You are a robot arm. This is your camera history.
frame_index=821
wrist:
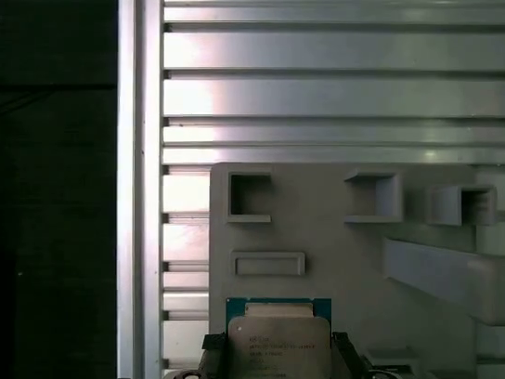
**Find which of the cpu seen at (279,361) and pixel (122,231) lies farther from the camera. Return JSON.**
{"value": "pixel (122,231)"}

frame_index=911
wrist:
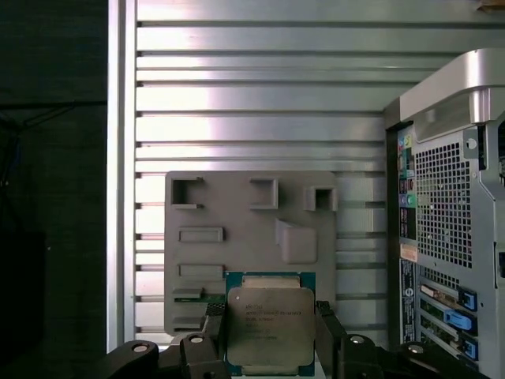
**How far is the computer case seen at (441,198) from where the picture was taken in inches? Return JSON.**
{"value_in": 12.0}

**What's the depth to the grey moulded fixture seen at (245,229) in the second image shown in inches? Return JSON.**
{"value_in": 15.7}

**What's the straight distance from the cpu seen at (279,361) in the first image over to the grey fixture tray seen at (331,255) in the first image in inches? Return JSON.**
{"value_in": 6.2}

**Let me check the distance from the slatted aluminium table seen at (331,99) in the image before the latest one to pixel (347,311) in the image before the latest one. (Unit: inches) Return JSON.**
{"value_in": 6.9}

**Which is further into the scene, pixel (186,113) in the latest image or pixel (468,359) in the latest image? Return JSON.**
{"value": "pixel (186,113) in the latest image"}

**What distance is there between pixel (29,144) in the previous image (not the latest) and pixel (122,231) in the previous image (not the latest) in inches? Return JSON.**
{"value_in": 40.8}

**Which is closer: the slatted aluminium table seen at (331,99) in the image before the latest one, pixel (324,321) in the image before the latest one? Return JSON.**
{"value": "pixel (324,321) in the image before the latest one"}

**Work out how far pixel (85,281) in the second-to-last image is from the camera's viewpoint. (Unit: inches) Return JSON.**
{"value_in": 43.7}

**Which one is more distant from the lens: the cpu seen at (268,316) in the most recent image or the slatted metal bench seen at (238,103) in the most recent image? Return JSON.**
{"value": "slatted metal bench"}

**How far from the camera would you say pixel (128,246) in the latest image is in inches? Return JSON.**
{"value_in": 15.9}

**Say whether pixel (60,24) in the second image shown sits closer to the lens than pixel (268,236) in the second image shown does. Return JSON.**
{"value": false}

